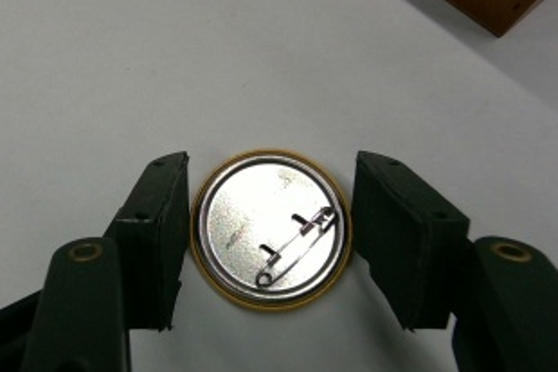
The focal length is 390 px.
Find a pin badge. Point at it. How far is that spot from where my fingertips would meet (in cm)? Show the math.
Where the fingertips would meet: at (267, 178), depth ~ 11.2 cm
Pin badge: at (270, 230), depth ~ 9.0 cm
Ahead = object depth - fingertip depth = 9.0 - 11.2 = -2.2 cm
Right of the fingertips ~ -0.1 cm
Down from the fingertips ~ 1.1 cm
Straight-line distance = sqrt(ahead**2 + right**2 + down**2) = sqrt((-2.2)**2 + (-0.1)**2 + 1.1**2) = 2.5 cm
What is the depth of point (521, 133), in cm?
11.9
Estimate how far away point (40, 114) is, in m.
0.126
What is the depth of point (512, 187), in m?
0.112
